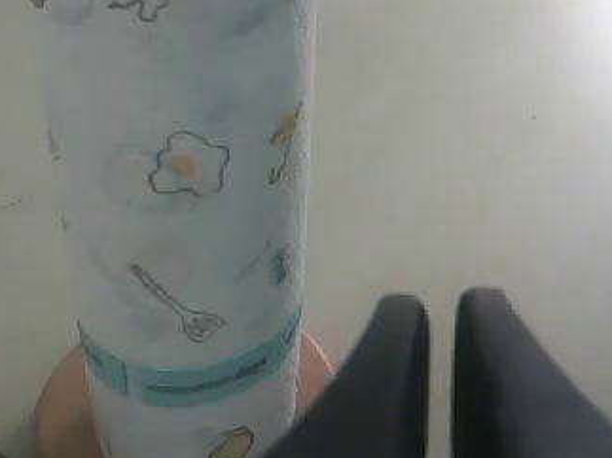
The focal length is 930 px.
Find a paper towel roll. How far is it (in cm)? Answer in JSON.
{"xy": [173, 6], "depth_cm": 23.3}
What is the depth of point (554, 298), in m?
0.504
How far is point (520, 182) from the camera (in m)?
0.573
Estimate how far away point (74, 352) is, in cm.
42.5
